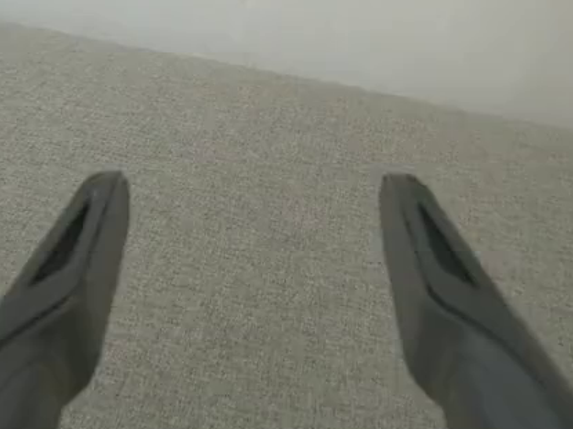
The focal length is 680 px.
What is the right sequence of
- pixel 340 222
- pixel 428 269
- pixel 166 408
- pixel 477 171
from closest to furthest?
pixel 428 269, pixel 166 408, pixel 340 222, pixel 477 171

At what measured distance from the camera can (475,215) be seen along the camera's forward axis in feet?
1.15

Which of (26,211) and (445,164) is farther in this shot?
(445,164)

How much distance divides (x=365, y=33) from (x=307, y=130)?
196mm

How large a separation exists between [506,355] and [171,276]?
22.0 centimetres

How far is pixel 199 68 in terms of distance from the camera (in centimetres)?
45.9

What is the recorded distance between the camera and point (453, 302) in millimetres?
91

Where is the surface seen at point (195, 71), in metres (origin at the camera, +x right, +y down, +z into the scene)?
(-0.061, -0.098, 0.453)

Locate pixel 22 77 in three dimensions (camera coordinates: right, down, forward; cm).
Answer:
(-16.0, -8.4, 40.5)

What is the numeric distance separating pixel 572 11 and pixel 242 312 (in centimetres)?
37.7

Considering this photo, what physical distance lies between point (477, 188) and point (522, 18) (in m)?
0.22

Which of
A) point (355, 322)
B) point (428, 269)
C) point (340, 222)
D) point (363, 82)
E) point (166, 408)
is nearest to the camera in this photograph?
point (428, 269)

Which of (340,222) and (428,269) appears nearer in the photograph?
(428,269)

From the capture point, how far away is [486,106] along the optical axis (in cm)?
57.2

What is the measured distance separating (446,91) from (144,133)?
29.9 cm

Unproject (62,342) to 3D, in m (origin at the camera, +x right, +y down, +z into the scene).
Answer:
(-0.027, 0.016, 0.084)

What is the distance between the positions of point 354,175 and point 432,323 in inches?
10.73

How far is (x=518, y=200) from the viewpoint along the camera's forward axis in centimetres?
36.6

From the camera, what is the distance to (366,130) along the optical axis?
1.323 ft

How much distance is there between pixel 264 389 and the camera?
0.26 meters

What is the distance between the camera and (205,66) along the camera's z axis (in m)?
0.46

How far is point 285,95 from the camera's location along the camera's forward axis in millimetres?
429

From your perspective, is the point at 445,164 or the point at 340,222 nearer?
the point at 340,222
